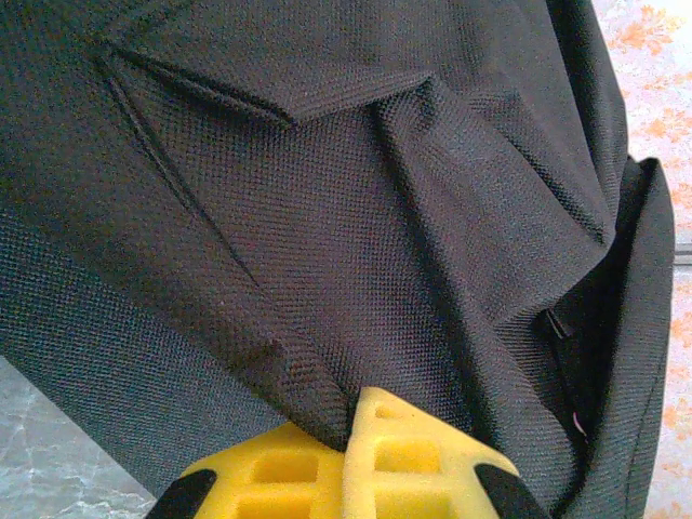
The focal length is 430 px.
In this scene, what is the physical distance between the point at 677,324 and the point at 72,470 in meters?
0.810

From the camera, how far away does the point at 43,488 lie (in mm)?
156

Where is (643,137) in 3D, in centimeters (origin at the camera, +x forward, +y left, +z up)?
(56.7, -40.8, 16.5)

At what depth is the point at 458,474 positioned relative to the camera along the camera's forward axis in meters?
0.062

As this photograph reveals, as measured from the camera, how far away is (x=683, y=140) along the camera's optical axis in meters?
0.548

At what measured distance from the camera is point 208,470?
64mm

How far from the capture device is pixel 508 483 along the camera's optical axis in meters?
0.060

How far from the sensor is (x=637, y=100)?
20.64 inches

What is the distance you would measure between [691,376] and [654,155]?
0.329 m

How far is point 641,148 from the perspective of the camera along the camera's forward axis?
581 mm

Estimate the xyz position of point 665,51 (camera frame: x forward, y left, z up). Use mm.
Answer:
(466, -359, 231)

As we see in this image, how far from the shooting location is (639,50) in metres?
0.475

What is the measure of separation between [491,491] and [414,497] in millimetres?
11

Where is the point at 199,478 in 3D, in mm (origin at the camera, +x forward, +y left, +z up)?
(62, 21, -32)

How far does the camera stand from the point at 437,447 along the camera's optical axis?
68mm
